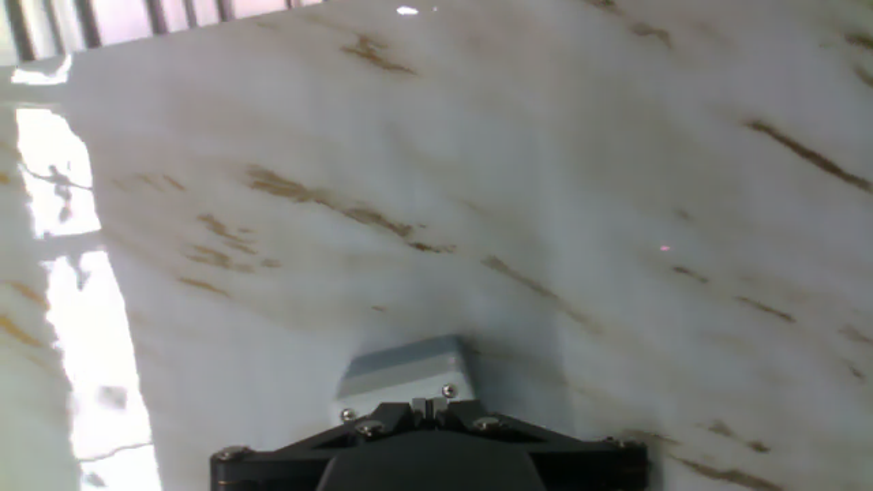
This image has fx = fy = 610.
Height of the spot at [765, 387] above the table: 0.00 m
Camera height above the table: 0.36 m
